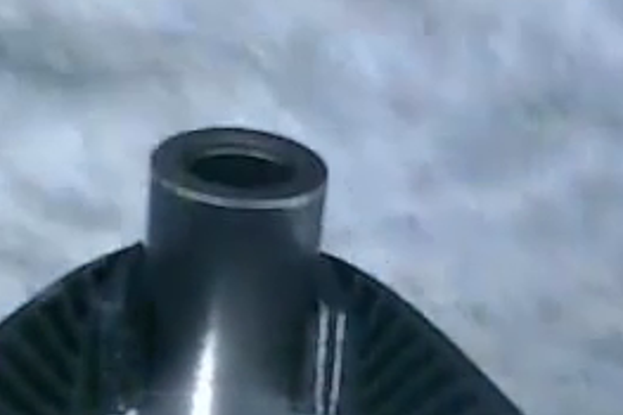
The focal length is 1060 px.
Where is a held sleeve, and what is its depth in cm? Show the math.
Location: (233, 257)
Opposite edges: (145, 298), (340, 323)
Size in the image = √((340 − 145)² + (323 − 298)²) = 197 px
Actual size ≈ 2.1 cm
Distance = focal length × actual size / size in the image = 1060 × 2.1 / 197 = 11.3 cm
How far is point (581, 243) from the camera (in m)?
0.182
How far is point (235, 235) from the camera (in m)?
0.106
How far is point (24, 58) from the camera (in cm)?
16.2
